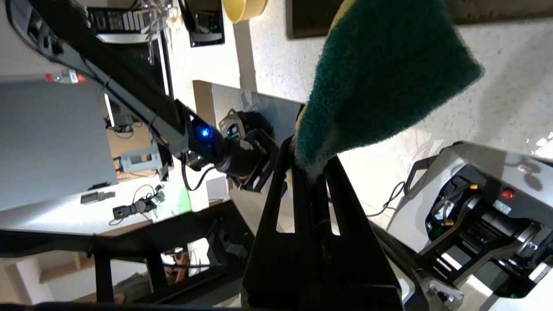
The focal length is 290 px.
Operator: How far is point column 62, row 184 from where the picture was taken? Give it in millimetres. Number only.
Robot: 1475
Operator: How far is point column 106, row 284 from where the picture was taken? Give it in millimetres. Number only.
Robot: 257
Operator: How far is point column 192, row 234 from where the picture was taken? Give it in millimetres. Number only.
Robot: 319
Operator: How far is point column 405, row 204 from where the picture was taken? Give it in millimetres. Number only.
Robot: 1086
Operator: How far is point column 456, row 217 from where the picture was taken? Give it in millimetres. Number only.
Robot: 956
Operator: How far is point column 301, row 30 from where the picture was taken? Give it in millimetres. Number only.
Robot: 499
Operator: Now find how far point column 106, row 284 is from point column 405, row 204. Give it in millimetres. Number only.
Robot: 1047
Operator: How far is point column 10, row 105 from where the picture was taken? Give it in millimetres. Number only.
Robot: 1354
